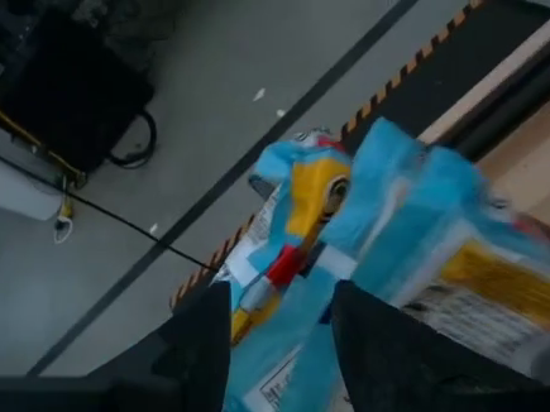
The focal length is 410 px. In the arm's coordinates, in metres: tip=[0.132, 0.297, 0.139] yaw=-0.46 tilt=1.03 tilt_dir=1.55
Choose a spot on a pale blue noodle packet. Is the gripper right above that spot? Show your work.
Pale blue noodle packet: pixel (415, 228)
Spot straight below the gripper: (437, 387)
Offset right in the image ≈ 0.031 m, ignoring height (the point only appears left of the landing spot because of the viewpoint)
Offset up in the image ≈ 0.024 m
Image right, in the arm's axes = (cos(yaw), sin(yaw)) = (cos(-0.46), sin(-0.46)) = (0.896, -0.444)
Image up, in the arm's axes = (-sin(yaw), cos(yaw)) = (0.444, 0.896)
Move = offset right × image right + offset up × image up = 0.031 × (0.896, -0.444) + 0.024 × (0.444, 0.896) = (0.038, 0.008) m
Goal = tip + move = (0.132, 0.297) + (0.038, 0.008) = (0.170, 0.305) m
Length of the move = √(0.038² + 0.008²) = 0.039 m
Lined up (within 0.02 m)? 0.039 ≥ 0.02, so no
